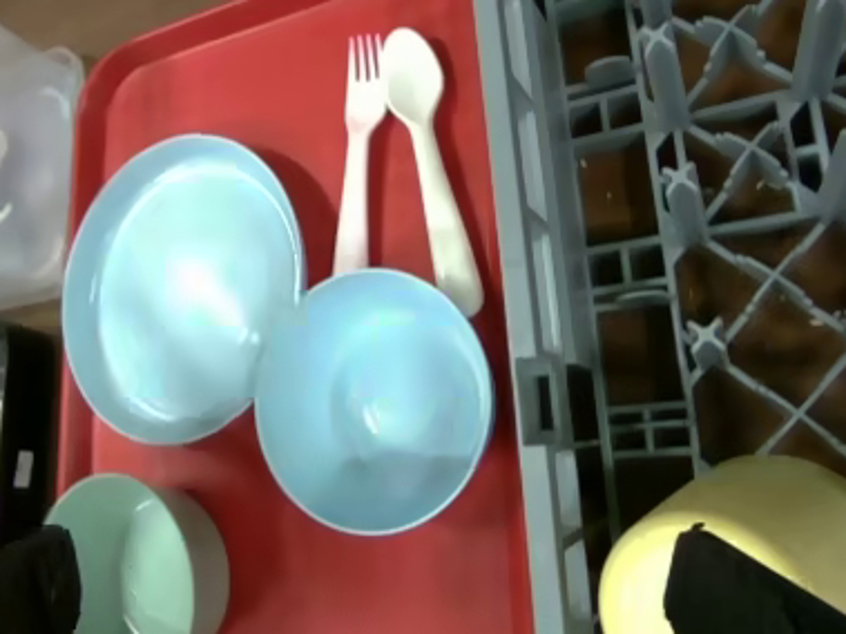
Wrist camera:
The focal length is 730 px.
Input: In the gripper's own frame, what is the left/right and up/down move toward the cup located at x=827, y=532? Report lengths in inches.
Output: 4.6 in right; 2.4 in down
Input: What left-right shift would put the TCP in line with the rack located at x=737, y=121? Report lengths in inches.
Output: 6.2 in right
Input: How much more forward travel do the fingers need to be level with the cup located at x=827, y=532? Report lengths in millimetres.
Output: 73 mm
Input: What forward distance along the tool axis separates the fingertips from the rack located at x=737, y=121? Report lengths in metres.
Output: 0.246 m
